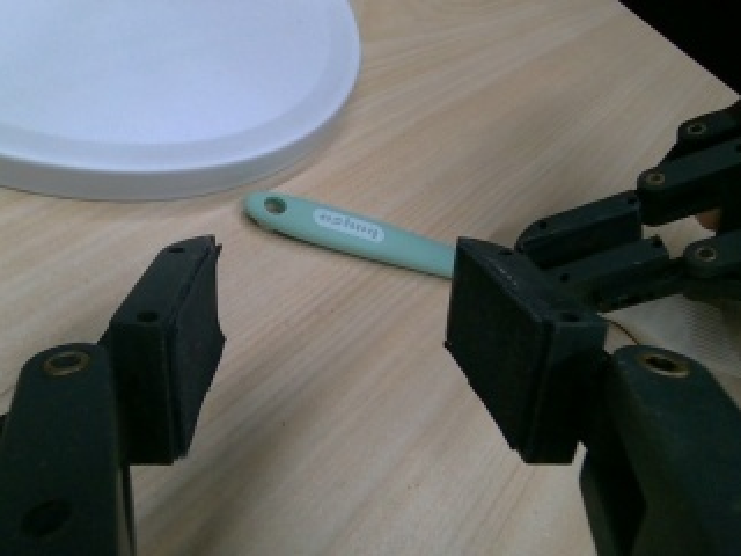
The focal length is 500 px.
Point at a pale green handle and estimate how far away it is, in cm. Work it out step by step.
Location: (316, 223)
Edges: (345, 250), (354, 214)
Size in pixels = sqrt((354 - 345)**2 + (250 - 214)**2) = 37 px
Actual size ~ 1.2 cm
Depth = focal length * actual size / size in pixels = 500 * 1.2 / 37 = 16.2 cm
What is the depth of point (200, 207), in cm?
15.6
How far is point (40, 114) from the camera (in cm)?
14.0
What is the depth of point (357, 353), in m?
0.147
